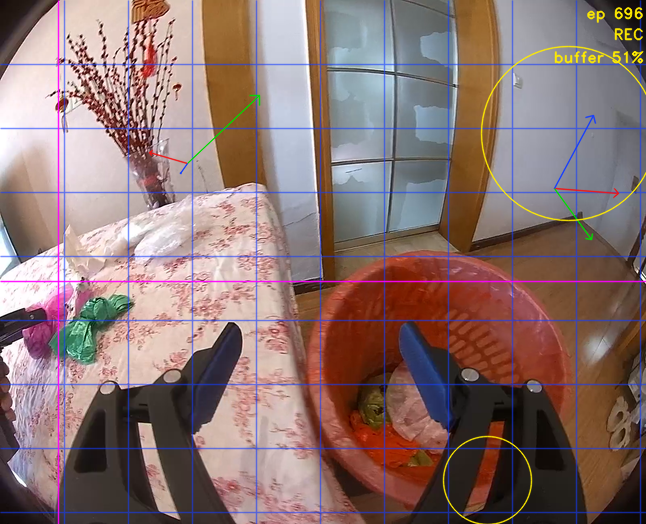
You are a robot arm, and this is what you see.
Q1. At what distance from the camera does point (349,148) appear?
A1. Its depth is about 1204 mm.

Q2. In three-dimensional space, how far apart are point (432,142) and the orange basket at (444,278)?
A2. I'd say 1348 mm.

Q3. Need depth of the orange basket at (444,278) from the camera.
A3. I'd say 295 mm.

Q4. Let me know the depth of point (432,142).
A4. Maybe 1278 mm.

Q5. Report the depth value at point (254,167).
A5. Close to 846 mm.

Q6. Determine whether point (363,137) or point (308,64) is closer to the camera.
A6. That's point (308,64).

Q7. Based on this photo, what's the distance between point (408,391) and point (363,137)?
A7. Roughly 1215 mm in a straight line.

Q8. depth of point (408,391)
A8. Close to 324 mm.

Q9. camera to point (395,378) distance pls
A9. Roughly 347 mm.

